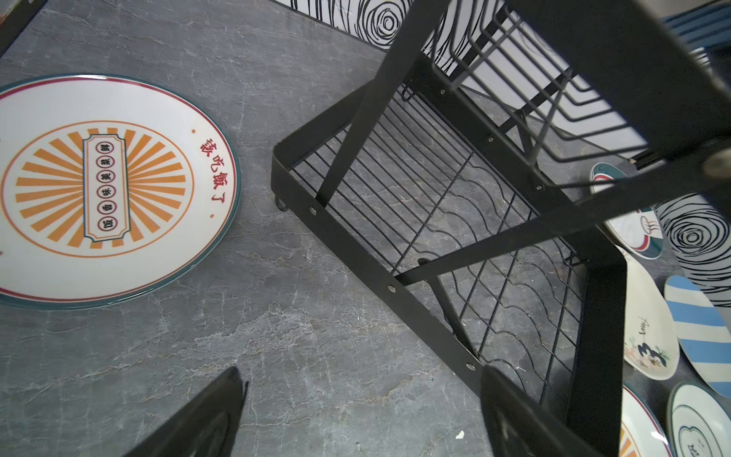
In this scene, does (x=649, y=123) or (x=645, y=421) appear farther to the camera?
(x=645, y=421)

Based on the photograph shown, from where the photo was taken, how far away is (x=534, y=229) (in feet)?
0.37

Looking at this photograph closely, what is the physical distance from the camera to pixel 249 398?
8.28 inches

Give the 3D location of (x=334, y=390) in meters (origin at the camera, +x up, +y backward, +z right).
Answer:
(-0.136, -0.235, -0.026)

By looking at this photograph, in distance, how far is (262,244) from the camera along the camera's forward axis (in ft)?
0.84

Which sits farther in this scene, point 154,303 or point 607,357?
point 607,357

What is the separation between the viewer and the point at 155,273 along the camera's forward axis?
204mm

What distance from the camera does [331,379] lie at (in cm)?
23.7

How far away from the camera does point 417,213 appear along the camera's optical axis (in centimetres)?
33.6

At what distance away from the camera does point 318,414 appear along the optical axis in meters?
0.22

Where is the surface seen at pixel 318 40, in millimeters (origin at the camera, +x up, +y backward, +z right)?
(272, -389, -68)

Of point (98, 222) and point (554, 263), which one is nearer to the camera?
point (98, 222)

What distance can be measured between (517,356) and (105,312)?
0.40m

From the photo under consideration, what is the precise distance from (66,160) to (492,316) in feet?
1.45

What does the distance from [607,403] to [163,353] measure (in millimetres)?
423

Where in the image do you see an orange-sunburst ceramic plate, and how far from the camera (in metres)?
(110, 189), 0.224 metres

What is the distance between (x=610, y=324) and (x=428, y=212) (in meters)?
0.26

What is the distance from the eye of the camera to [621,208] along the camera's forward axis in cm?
9.2
